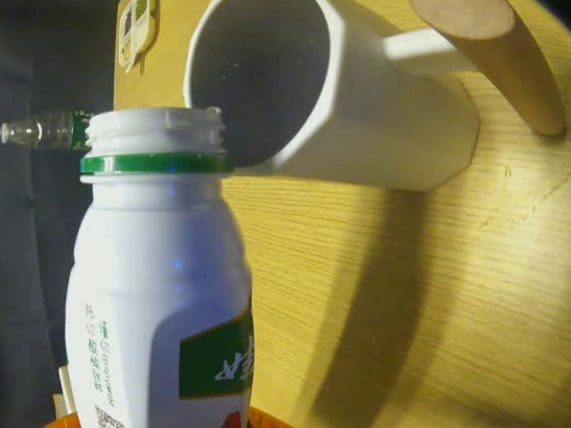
**Which is at less depth: the spot at pixel (27, 333) or the spot at pixel (276, 362)? Reply in plain English.**
the spot at pixel (276, 362)

**quick q: the spot at pixel (40, 232) under 12 inches from the cam? Return a boolean.**
false

**For the spot at pixel (153, 63) and the spot at pixel (212, 65), how much farther from the camera is the first? Reply in plain English.**
About 11.6 inches further away.

**What's the z-distance of the spot at pixel (261, 65) from the camera? Reply in plain English.**
I'd say 5.5 inches.

**Report the depth value at the spot at pixel (254, 129). Reply in plain English.**
I'd say 5.4 inches.

